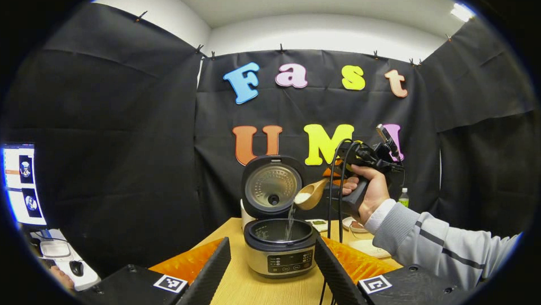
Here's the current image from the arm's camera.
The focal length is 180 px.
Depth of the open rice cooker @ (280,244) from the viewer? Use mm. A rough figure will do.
419 millimetres.
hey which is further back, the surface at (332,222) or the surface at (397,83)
The surface at (397,83).
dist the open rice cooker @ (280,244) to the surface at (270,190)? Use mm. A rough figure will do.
235 millimetres.
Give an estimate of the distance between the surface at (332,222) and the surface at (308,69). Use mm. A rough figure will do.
1148 millimetres.
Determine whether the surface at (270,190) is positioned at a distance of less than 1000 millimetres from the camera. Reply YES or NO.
YES.
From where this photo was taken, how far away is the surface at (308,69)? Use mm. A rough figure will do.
1155 millimetres.
